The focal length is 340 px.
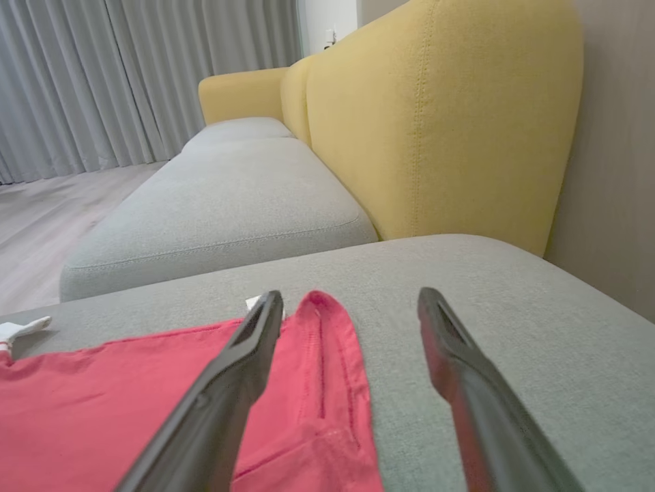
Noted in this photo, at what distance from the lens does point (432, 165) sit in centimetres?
52.1

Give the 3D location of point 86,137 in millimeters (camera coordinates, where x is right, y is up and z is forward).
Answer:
(-2200, 985, 3214)

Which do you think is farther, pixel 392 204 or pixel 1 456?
pixel 392 204

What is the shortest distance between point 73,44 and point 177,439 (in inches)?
155.86

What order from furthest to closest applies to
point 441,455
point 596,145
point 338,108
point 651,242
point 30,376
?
1. point 338,108
2. point 596,145
3. point 651,242
4. point 30,376
5. point 441,455

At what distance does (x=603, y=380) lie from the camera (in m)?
0.203

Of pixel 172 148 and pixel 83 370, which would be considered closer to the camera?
pixel 83 370

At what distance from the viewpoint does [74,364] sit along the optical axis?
9.61 inches

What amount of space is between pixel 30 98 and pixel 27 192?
0.885m

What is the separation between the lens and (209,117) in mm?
2773

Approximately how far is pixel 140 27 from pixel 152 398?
3687 mm

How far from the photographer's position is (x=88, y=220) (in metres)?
1.900

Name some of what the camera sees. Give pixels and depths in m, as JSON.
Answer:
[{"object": "yellow backrest", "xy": [440, 116], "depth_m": 0.491}]

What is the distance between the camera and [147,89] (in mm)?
3170

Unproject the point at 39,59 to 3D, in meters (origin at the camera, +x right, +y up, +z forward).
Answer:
(-2.403, 1.561, 2.938)

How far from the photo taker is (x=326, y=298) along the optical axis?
27.2 centimetres

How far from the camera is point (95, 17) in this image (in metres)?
2.910

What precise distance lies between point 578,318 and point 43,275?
168.6 centimetres
